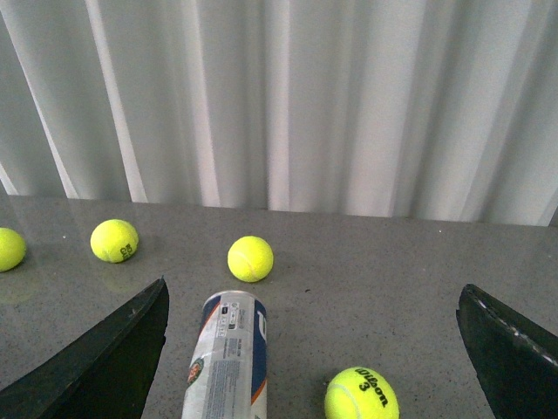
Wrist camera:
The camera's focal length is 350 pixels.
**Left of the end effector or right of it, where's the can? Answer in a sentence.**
The can lies to the gripper's left.

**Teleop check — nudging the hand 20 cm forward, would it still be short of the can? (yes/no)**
No

